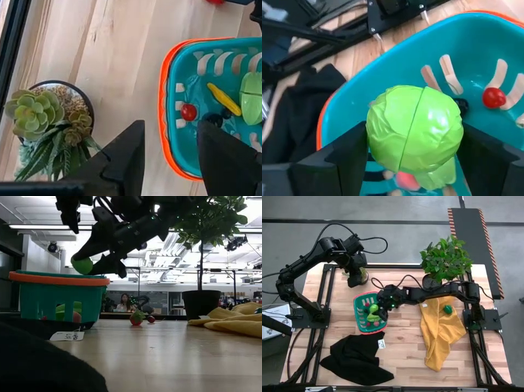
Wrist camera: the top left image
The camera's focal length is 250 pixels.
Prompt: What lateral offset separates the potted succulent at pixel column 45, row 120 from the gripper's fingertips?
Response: left by 14.0 centimetres

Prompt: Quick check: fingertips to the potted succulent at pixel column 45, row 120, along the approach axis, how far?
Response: 16.8 centimetres

